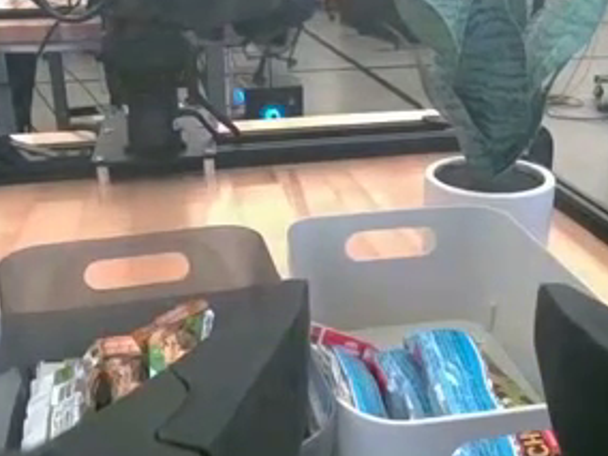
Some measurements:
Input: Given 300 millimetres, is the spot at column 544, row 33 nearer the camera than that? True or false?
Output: False
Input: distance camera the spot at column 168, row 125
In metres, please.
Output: 0.732 metres
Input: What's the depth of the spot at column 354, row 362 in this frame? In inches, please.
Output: 14.6 inches
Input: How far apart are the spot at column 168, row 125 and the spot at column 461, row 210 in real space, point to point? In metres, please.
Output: 0.398 metres
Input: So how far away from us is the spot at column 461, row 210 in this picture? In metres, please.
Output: 0.430 metres
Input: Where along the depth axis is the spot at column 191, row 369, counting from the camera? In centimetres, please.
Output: 7.7 centimetres
